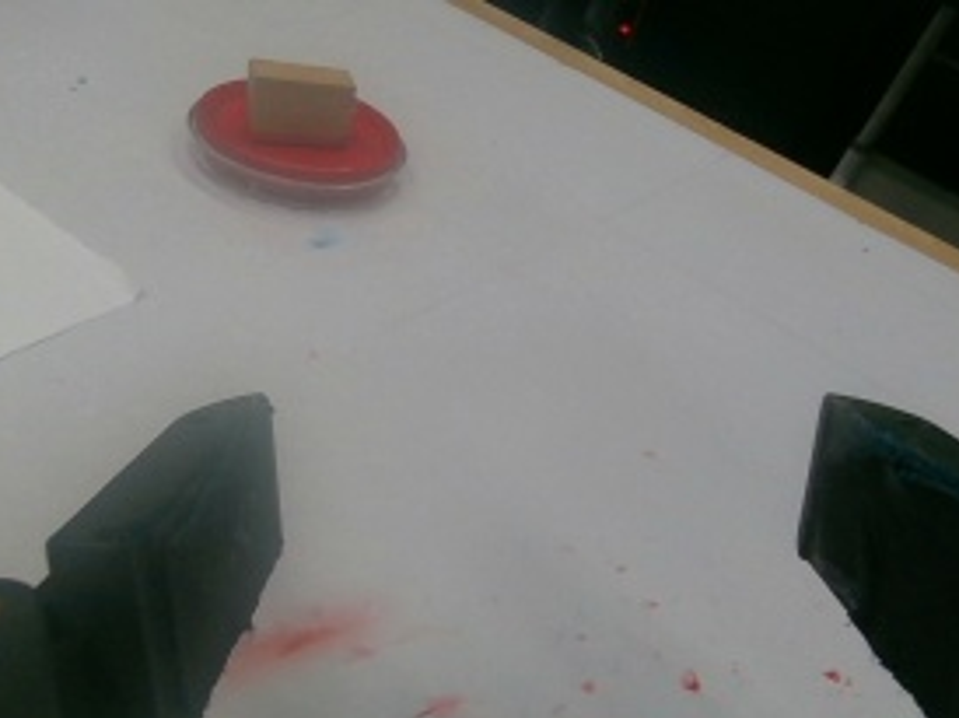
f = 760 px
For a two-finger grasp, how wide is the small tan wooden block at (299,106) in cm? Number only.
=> 3.6
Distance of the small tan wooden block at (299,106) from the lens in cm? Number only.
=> 26.6
